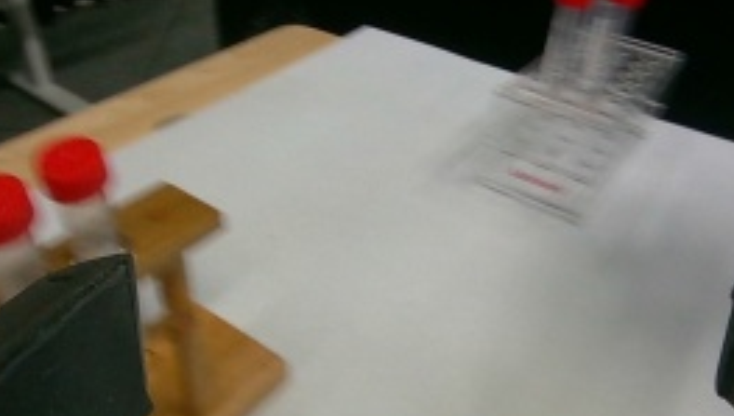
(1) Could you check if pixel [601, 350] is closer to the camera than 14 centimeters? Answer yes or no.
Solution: No.
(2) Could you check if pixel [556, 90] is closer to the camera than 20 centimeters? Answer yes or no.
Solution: No.
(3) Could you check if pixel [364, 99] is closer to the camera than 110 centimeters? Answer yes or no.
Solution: Yes.
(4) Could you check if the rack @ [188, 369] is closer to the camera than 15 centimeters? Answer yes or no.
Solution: No.
